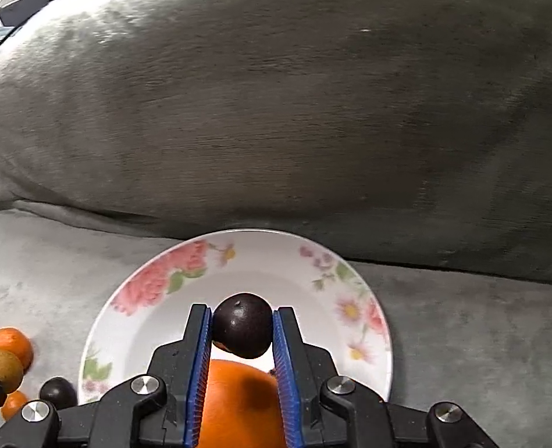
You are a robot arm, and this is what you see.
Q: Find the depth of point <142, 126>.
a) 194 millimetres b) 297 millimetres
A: a
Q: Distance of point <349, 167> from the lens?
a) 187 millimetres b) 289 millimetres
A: a
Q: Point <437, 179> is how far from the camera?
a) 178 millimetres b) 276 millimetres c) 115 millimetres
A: a
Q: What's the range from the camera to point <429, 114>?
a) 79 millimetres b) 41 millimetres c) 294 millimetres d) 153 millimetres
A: d
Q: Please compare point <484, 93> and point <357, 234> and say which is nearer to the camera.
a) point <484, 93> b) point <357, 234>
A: a
